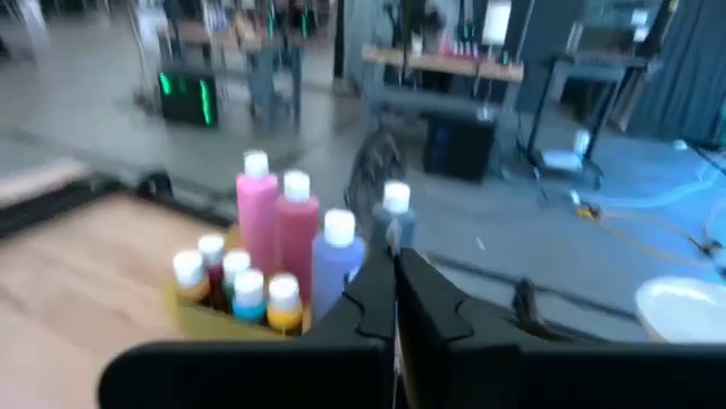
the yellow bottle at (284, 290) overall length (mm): 53
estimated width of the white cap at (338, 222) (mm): 27
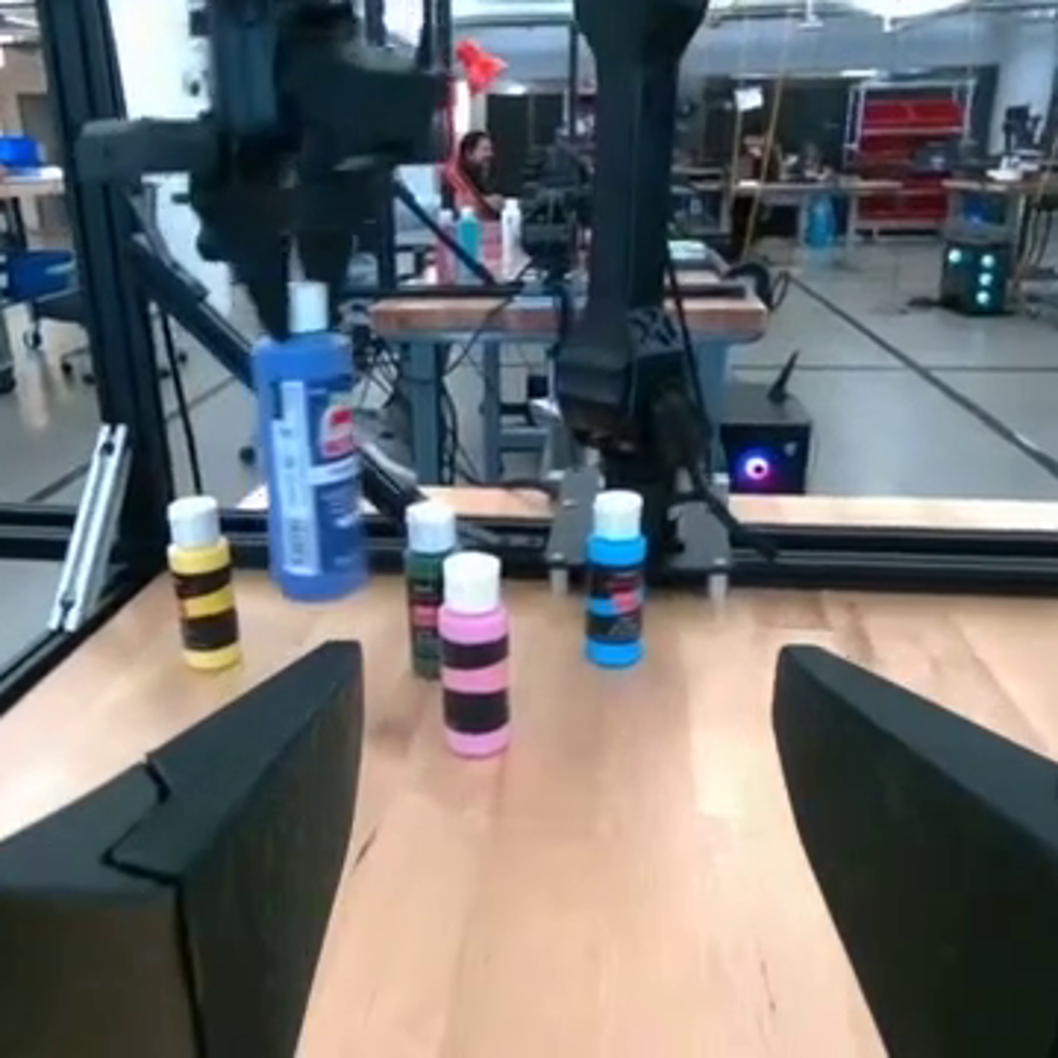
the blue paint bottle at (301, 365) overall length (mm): 160
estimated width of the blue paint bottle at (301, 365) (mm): 47
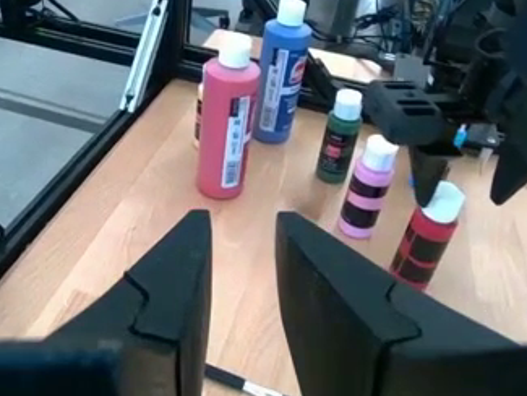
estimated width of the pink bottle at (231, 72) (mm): 46
